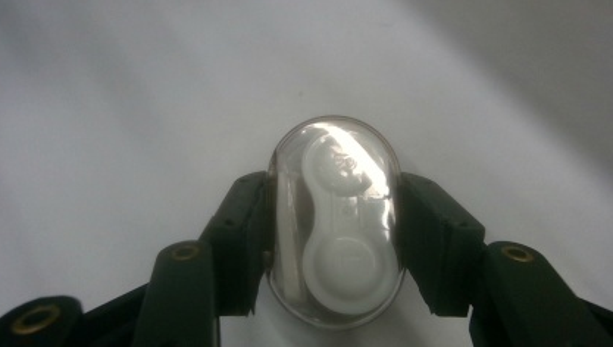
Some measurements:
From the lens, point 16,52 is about 15.0 centimetres away.
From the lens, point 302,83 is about 14.0 centimetres away.
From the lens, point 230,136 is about 13.2 centimetres away.
